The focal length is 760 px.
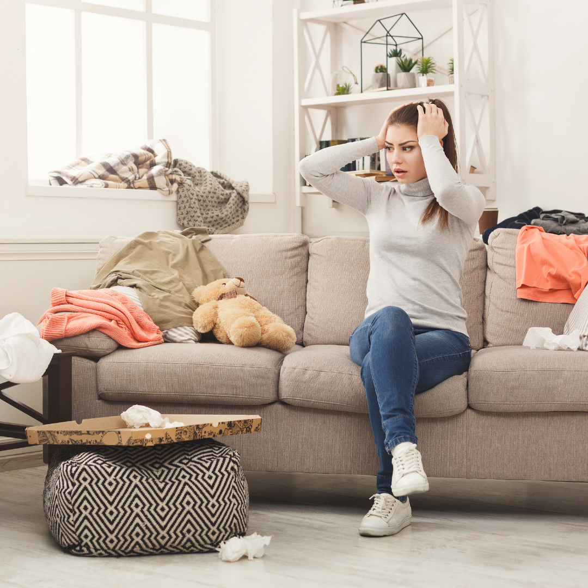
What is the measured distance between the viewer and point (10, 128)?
2916 mm

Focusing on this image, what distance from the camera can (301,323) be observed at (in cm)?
270

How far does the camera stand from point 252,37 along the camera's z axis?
12.6 feet

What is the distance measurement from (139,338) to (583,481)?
53.3 inches

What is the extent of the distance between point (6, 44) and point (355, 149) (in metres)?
1.53

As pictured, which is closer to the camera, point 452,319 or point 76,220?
point 452,319

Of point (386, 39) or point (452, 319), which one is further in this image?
point (386, 39)

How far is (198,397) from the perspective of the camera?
7.22ft

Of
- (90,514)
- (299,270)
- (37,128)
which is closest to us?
(90,514)

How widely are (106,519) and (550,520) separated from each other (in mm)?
1188

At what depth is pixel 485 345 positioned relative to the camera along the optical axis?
2559 millimetres

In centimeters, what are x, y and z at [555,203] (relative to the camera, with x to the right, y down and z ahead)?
(113, -39, 330)

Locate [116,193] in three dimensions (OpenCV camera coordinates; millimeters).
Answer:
(-765, -433, 3277)

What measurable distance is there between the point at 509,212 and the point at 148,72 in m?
1.84

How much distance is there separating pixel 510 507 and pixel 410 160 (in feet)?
3.47

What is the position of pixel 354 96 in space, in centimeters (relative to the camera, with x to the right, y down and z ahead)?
(29, -93, 358)

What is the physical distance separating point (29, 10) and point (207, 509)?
252 cm

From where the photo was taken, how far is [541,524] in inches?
80.5

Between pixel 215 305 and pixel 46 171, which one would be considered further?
pixel 46 171

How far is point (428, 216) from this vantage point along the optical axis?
2139 millimetres

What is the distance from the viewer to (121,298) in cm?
244

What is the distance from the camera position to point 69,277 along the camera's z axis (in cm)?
304

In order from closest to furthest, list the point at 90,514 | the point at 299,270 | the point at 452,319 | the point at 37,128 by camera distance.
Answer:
the point at 90,514 < the point at 452,319 < the point at 299,270 < the point at 37,128
